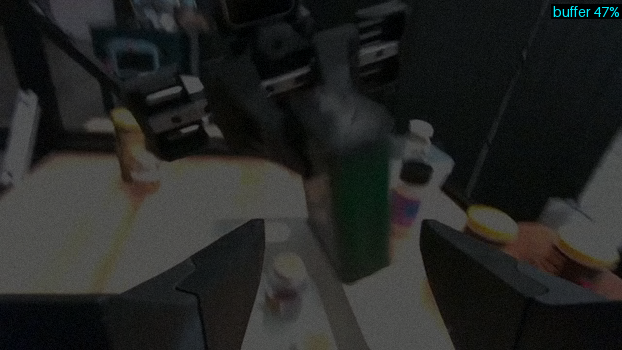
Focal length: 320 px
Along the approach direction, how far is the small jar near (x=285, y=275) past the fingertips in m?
0.147 m
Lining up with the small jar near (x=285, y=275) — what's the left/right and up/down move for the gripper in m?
0.037 m left and 0.134 m down
